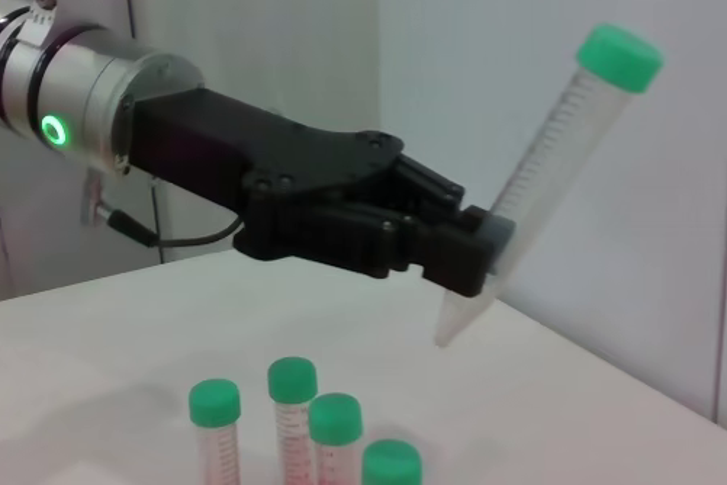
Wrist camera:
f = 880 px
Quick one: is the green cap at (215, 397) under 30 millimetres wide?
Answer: Yes.
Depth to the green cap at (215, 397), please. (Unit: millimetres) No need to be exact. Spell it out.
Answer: Two hundred ninety-six millimetres.
